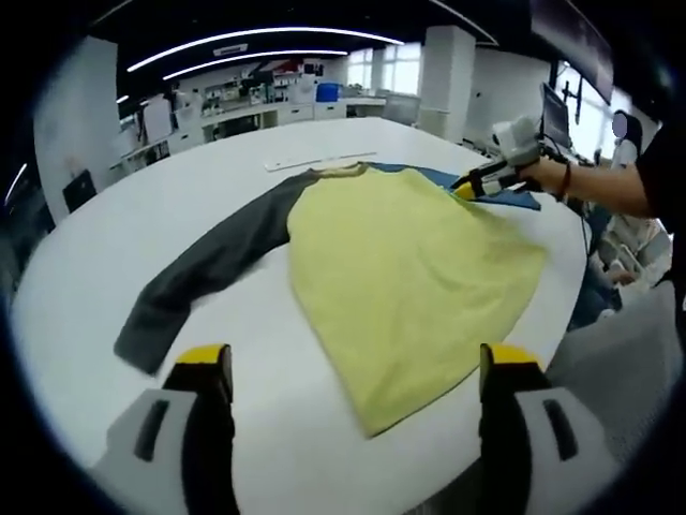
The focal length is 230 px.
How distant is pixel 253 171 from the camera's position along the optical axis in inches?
18.89

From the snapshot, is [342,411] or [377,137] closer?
[342,411]

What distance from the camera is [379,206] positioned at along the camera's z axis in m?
0.353

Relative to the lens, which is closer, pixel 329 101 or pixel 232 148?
pixel 232 148

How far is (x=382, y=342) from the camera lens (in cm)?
18.6

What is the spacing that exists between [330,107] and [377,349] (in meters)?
2.619

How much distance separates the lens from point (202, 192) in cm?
40.5

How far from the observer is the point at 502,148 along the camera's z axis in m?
0.273

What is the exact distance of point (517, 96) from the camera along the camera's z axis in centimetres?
281.1

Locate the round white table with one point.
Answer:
(97, 269)

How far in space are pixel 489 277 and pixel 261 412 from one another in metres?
0.283

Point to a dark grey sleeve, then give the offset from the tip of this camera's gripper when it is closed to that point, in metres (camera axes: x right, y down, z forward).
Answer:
(203, 274), offset (-0.173, -0.025, 0.098)

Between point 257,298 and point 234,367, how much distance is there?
78 millimetres

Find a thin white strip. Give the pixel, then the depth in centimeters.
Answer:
(321, 161), 51.8 centimeters

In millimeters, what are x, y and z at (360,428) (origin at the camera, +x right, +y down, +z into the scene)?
(6, 131, 130)

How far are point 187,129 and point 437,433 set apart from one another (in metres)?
2.544

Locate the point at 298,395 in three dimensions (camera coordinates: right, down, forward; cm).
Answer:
(-4.3, 11.2, 14.8)

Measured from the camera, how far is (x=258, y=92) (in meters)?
4.206

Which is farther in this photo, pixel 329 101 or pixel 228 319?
pixel 329 101

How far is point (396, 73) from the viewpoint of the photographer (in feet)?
14.617
